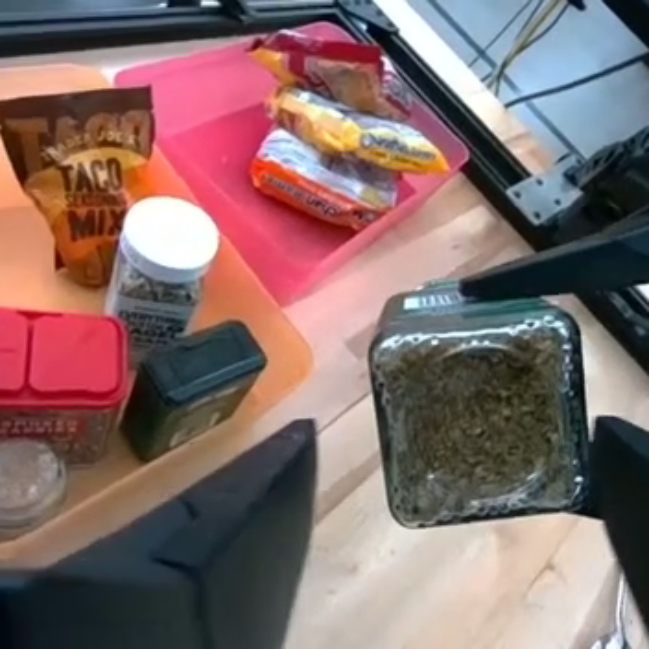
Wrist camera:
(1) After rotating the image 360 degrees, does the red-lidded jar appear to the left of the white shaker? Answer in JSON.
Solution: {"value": "yes"}
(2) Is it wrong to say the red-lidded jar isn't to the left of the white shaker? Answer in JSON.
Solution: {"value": "yes"}
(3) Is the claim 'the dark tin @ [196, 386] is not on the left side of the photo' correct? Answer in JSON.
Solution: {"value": "no"}
